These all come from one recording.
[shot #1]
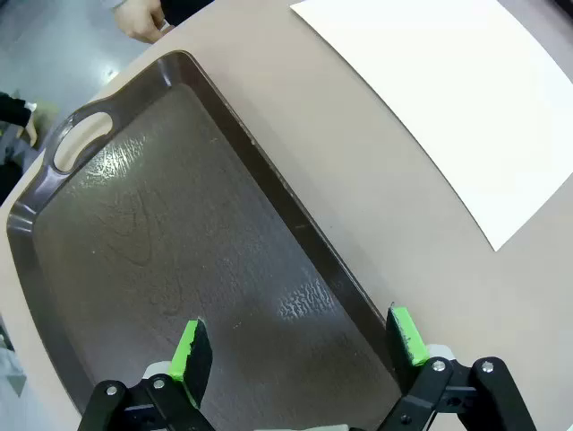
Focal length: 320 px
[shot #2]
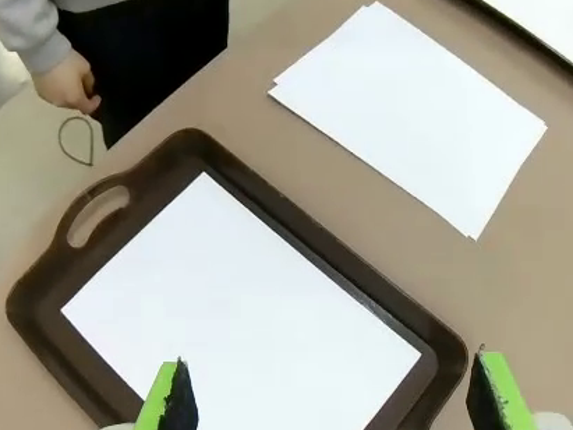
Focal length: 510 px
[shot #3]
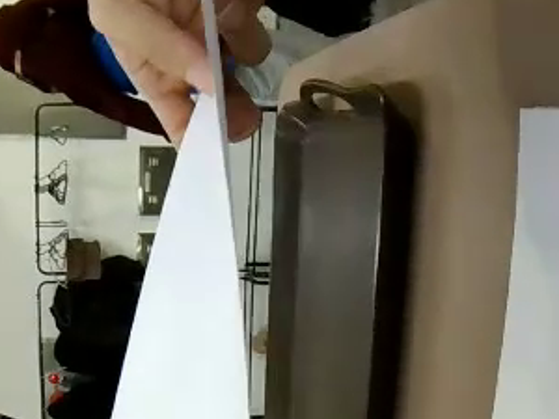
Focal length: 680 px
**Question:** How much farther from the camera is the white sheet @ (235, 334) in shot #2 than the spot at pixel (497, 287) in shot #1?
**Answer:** 0.261 m

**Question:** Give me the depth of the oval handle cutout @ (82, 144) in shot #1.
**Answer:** 0.289 m

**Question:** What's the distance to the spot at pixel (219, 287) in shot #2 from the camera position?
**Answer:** 0.494 m

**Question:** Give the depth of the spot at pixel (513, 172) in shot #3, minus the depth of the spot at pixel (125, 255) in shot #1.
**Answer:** 0.067 m

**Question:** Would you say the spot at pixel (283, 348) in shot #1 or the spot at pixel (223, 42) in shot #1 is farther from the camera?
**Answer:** The spot at pixel (223, 42) in shot #1

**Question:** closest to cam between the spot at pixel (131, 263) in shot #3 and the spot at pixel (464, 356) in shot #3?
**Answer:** The spot at pixel (464, 356) in shot #3

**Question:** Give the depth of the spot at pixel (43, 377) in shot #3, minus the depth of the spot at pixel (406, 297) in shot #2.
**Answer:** 3.690 m

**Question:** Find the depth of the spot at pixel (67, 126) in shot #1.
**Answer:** 0.263 m

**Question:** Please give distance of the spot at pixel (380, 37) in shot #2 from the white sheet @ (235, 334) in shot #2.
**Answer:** 0.422 m

